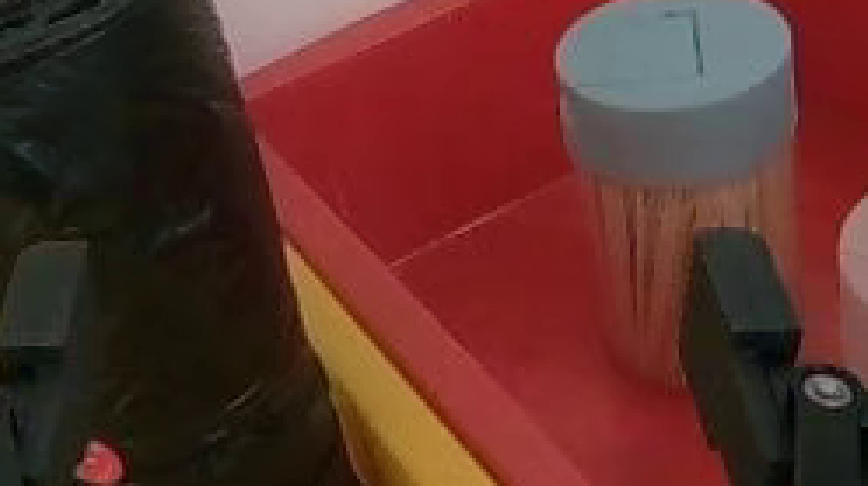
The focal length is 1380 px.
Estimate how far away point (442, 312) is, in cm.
37.2
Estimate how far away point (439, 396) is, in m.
0.23
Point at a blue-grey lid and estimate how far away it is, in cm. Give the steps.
Location: (673, 75)
Edge pixels: (563, 96), (793, 77)
Apparent size = √((793 − 563)² + (96 − 77)²) = 231 px
Actual size ≈ 4.9 cm
Depth = focal length × actual size ÷ apparent size = 1380 × 4.9 ÷ 231 = 29.3 cm
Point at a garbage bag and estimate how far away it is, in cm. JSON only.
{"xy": [57, 82], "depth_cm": 18.2}
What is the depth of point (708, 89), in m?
0.29
